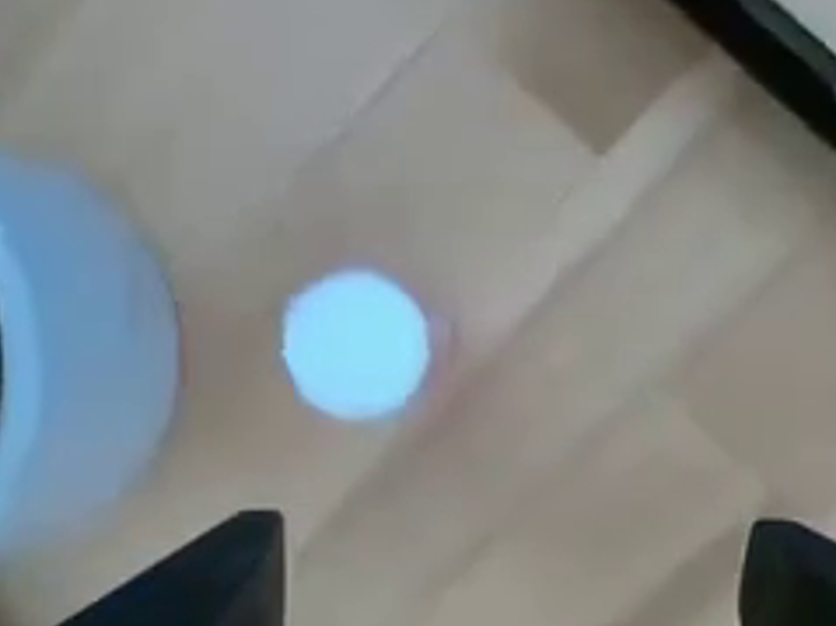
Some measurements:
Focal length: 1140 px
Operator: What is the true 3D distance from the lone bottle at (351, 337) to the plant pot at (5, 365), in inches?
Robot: 2.5 in.
